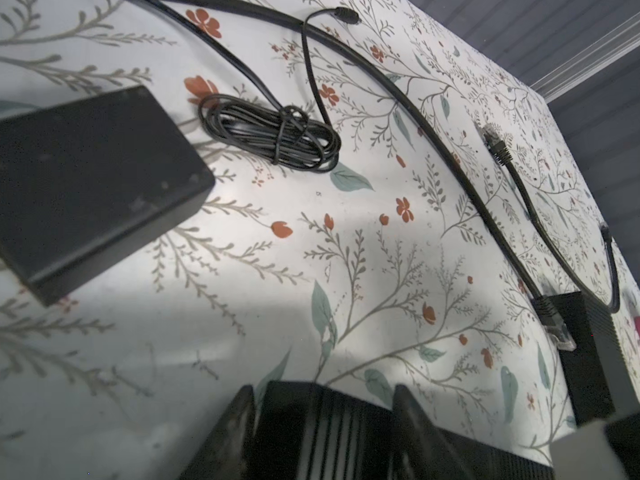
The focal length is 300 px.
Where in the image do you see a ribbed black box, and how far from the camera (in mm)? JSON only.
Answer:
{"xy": [325, 437], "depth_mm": 86}

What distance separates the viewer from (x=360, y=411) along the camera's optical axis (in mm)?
94

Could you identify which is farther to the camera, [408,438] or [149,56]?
[149,56]

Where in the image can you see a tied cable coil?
(269, 134)

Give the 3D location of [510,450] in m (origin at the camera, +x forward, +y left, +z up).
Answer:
(0.173, -0.108, -0.111)

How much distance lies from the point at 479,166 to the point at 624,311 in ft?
1.113

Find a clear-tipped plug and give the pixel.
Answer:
[560,332]

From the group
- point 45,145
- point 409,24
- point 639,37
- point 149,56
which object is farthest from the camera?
point 639,37

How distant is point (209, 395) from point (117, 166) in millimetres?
67

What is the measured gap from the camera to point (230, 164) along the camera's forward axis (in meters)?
0.127

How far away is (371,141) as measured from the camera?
19.4 centimetres

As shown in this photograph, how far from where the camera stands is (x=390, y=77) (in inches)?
9.44

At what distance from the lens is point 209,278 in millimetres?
106

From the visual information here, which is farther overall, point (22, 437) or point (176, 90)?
point (176, 90)

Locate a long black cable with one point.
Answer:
(442, 146)

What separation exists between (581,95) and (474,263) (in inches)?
25.14

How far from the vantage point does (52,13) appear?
0.104 m

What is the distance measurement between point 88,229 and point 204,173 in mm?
32

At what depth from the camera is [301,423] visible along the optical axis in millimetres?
86

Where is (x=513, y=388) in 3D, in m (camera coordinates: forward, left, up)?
(0.195, -0.124, -0.089)

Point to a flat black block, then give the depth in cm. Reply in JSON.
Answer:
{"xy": [65, 185], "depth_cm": 6.9}

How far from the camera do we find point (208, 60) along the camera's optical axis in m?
0.138

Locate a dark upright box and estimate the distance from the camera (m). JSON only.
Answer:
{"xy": [590, 371], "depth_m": 0.231}
